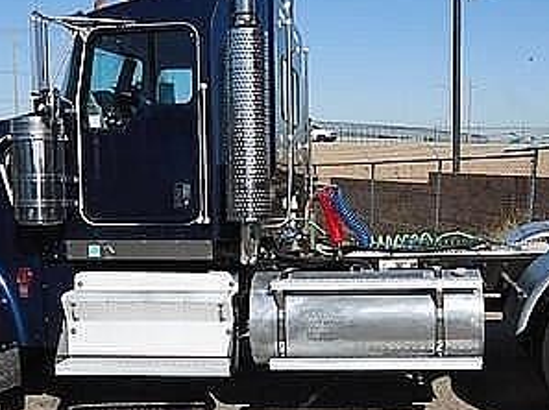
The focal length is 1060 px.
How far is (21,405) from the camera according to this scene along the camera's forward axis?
7.34 metres

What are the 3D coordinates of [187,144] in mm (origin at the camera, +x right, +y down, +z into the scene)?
(-544, -377, 6722)

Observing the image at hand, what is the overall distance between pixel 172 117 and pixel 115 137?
403 millimetres

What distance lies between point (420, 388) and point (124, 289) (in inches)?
89.5

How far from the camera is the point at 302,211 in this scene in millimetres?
7992

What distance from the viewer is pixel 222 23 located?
672 cm

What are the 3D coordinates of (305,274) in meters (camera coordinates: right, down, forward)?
(0.20, 0.44, 6.76)

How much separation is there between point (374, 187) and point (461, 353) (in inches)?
549

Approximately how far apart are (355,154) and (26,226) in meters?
49.1

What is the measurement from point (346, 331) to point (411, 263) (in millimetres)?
878

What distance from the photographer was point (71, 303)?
6646mm

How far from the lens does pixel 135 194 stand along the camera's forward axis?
268 inches

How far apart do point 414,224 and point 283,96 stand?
1257 cm

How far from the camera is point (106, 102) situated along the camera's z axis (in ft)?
22.5

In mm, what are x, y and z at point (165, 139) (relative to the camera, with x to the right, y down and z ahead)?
(-685, -412, 6744)

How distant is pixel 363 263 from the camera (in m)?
7.08

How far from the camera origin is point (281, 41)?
726 centimetres

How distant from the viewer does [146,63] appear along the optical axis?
6.83m
